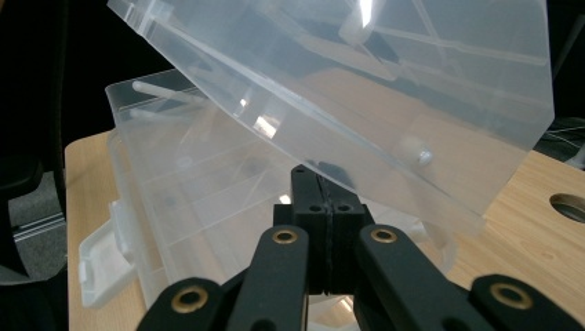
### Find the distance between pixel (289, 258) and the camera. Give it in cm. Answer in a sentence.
The distance from the camera to pixel (289, 258) is 6.3 centimetres.

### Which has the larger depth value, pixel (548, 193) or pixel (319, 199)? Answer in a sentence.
Between pixel (319, 199) and pixel (548, 193), the one that lies farther from the camera is pixel (548, 193).

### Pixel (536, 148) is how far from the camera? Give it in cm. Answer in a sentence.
Along the camera's viewing axis, pixel (536, 148) is 152.0 centimetres out.

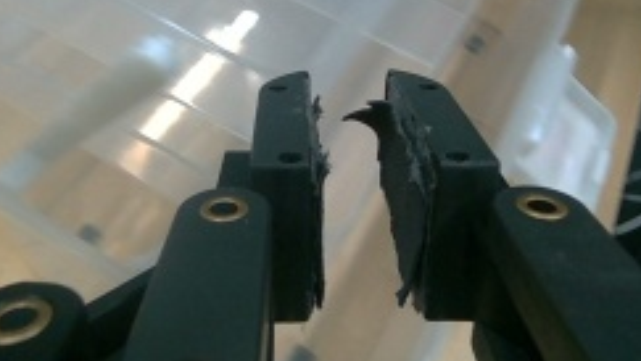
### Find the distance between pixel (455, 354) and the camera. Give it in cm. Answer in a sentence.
The distance from the camera to pixel (455, 354) is 27.6 centimetres.

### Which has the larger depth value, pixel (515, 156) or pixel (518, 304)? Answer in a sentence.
Between pixel (518, 304) and pixel (515, 156), the one that lies farther from the camera is pixel (515, 156).

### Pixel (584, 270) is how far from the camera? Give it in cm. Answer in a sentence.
Along the camera's viewing axis, pixel (584, 270) is 6.6 centimetres out.

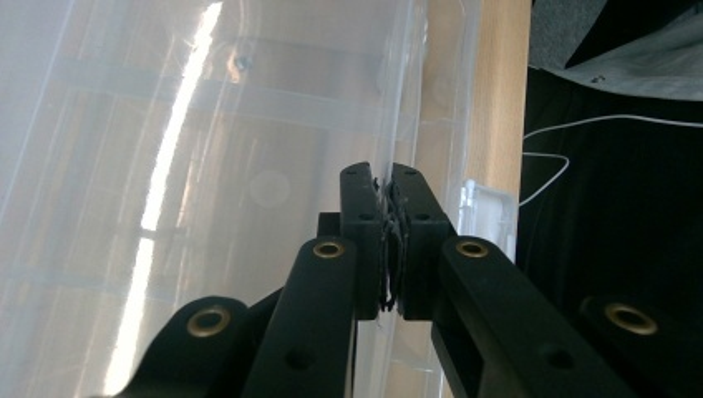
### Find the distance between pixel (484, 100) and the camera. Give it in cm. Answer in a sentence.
The distance from the camera to pixel (484, 100) is 29.6 centimetres.

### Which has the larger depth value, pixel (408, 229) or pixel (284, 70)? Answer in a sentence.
Between pixel (284, 70) and pixel (408, 229), the one that lies farther from the camera is pixel (284, 70).

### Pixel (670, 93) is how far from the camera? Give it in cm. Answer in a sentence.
Along the camera's viewing axis, pixel (670, 93) is 26.8 centimetres out.

